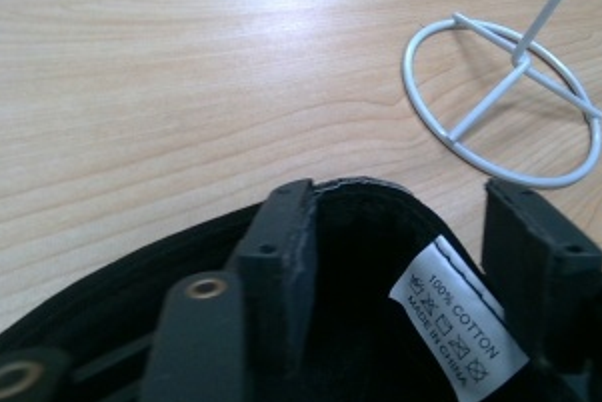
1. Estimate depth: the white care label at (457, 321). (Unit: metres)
0.095 m
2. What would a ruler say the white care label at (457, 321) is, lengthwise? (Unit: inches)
1.3 in
